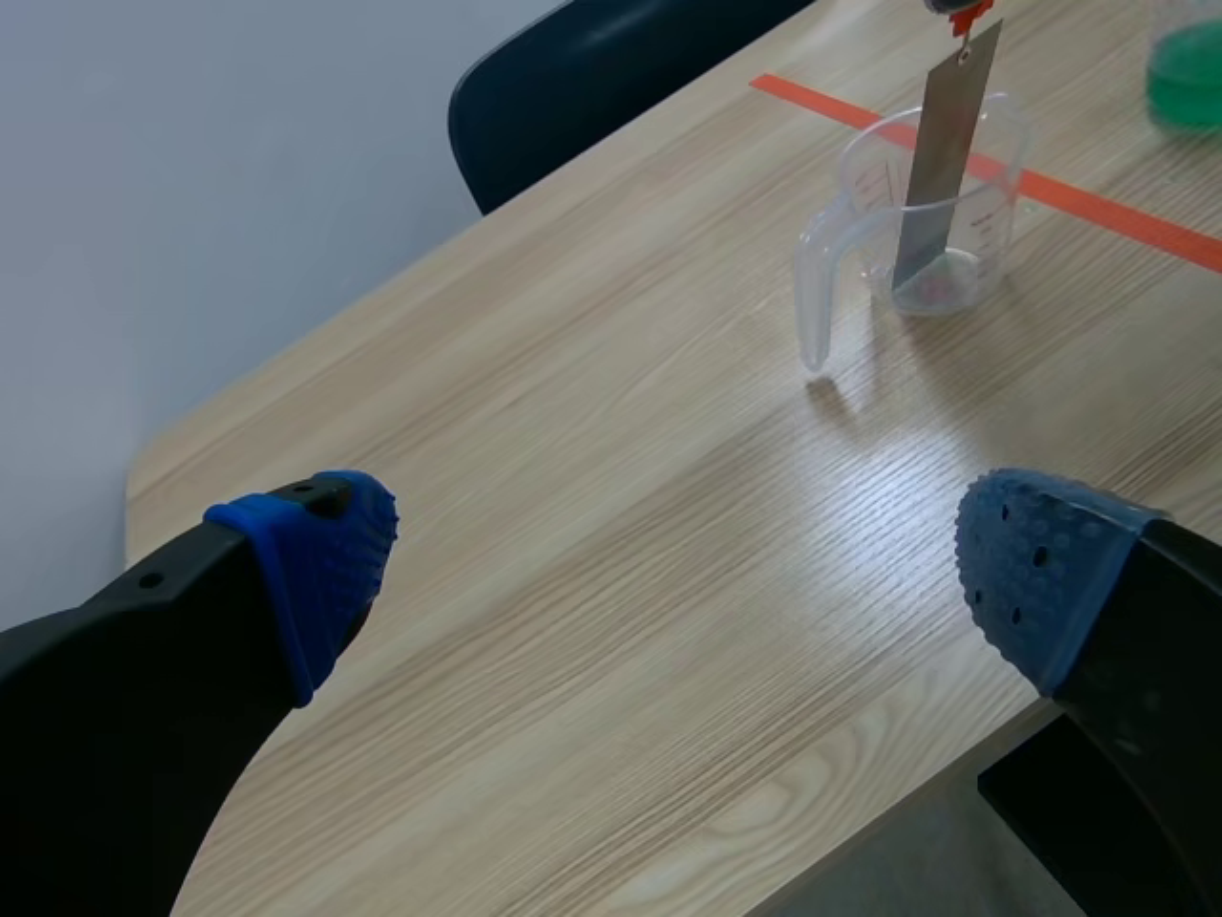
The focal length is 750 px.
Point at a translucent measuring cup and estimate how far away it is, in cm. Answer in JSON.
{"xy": [863, 220], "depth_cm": 37.0}
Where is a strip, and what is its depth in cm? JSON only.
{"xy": [1127, 220], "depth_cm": 41.2}
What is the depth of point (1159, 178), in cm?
42.2
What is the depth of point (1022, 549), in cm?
9.4
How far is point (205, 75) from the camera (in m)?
0.771
